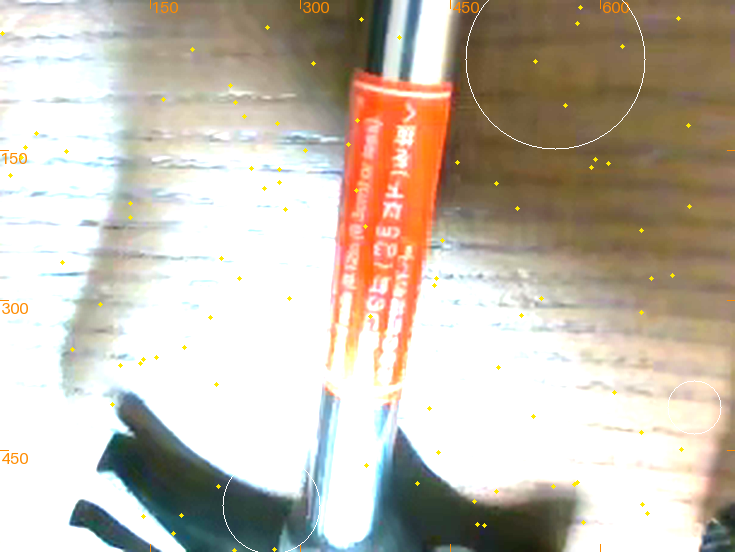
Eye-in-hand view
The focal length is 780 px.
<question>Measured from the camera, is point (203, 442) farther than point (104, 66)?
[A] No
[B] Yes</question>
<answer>[B]</answer>
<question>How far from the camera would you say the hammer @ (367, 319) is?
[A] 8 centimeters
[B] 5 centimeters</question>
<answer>[A]</answer>
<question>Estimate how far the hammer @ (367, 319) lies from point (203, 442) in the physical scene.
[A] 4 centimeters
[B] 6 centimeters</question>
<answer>[A]</answer>
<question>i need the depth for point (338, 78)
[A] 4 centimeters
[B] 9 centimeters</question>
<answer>[B]</answer>
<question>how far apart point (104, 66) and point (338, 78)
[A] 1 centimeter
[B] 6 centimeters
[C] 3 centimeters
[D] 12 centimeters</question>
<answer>[C]</answer>
